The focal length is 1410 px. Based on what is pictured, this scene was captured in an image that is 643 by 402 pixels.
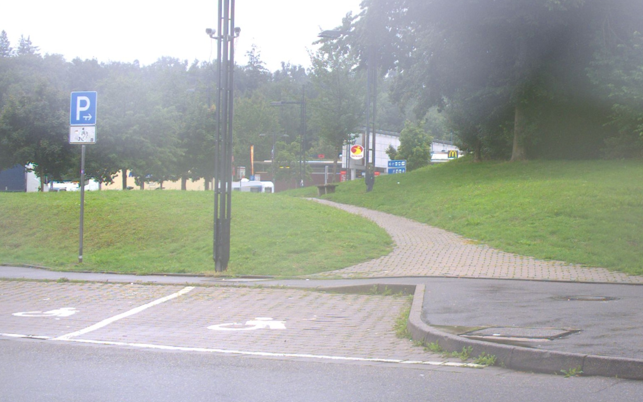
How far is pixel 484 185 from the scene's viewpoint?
3904 cm

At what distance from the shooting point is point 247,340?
1450cm

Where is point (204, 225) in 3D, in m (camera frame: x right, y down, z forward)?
(-2.31, 0.48, 27.77)

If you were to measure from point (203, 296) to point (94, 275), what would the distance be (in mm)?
4262

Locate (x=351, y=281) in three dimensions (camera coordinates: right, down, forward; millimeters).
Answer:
(445, 1171, 20794)

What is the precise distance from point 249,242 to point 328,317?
9.45 metres

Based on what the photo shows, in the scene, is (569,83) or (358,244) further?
(569,83)

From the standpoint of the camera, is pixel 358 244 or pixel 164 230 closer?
pixel 358 244

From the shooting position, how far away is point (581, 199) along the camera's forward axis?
3061 centimetres

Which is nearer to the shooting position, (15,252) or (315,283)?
(315,283)

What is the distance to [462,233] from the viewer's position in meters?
29.4

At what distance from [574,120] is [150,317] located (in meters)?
34.9

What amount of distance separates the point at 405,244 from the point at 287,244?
218 centimetres

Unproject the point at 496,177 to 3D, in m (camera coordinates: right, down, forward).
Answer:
(5.34, -0.71, 43.02)

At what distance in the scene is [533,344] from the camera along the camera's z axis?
40.8 ft

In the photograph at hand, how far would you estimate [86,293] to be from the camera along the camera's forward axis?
20.5m

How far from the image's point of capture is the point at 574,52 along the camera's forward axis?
49.2 meters

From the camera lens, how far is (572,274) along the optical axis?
20704mm

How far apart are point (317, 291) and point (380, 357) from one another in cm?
678

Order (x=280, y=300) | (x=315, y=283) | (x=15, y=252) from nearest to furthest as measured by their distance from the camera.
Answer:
1. (x=280, y=300)
2. (x=315, y=283)
3. (x=15, y=252)

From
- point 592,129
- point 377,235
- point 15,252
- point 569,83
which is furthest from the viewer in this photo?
point 592,129

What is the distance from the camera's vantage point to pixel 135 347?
14098mm

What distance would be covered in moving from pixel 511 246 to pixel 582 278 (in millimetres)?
5554
